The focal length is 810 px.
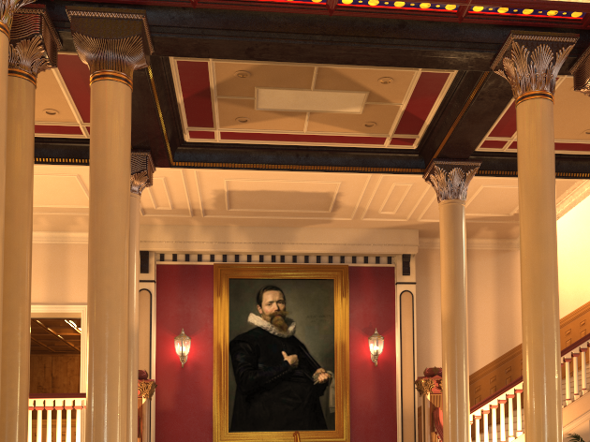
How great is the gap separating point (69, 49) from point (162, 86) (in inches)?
55.2

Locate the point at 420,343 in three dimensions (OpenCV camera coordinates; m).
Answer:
(2.47, 2.33, 15.67)

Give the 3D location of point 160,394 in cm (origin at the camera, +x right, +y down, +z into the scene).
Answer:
(-244, 315, 1487)

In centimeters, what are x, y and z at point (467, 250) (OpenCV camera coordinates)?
(343, 56, 1626)

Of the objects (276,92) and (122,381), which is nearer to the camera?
(122,381)

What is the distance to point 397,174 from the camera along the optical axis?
504 inches

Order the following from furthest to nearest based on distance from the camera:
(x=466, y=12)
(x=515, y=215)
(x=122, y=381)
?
1. (x=515, y=215)
2. (x=466, y=12)
3. (x=122, y=381)

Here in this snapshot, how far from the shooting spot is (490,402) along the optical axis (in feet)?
38.0

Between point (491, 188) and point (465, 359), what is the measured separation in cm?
388

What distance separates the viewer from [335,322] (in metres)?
15.4

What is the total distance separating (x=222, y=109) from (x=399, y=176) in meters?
3.58

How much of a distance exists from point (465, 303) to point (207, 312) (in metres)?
6.11

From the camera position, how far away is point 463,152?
10.8m

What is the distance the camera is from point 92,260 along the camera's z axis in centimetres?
731

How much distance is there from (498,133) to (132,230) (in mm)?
4883

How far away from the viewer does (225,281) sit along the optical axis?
610 inches

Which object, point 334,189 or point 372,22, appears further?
point 334,189

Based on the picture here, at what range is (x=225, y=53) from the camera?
334 inches

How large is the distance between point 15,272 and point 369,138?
5416 mm

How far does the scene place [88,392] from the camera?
6.99m

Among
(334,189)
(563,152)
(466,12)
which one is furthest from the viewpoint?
(334,189)

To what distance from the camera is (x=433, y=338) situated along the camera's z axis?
51.5 ft
